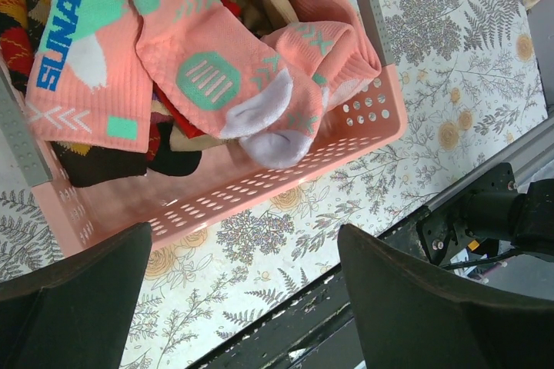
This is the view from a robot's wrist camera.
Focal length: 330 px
Is there more horizontal room between the pink sock at [88, 95] and the right edge of the photo than between it and the left edge? Answer: Yes
Suppose a fan blew on the pink sock at [88, 95] from the side that faces away from the centre of the picture. Which way would it get pushed, right or left? Answer: Right
